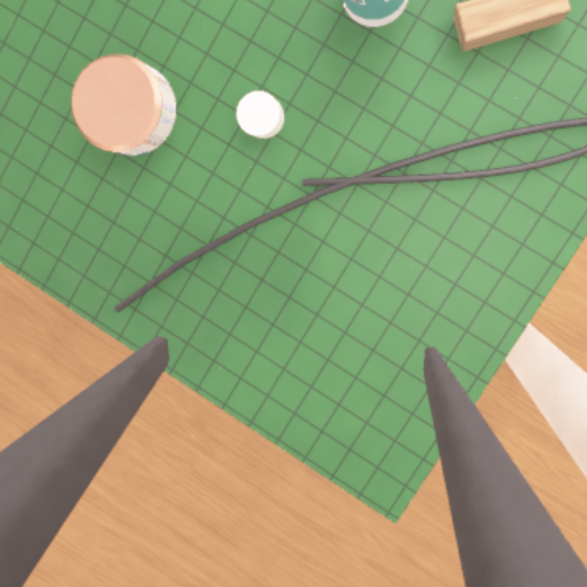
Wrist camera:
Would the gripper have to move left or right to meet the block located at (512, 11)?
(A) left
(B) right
B

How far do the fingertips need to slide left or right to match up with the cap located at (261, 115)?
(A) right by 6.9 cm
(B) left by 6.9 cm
B

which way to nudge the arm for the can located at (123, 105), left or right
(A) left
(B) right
A

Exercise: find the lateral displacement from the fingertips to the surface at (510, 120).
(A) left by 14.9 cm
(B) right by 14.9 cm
B

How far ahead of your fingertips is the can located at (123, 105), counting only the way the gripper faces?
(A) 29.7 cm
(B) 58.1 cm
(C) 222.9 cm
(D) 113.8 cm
A

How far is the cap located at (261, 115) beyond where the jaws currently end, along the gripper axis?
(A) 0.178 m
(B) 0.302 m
B

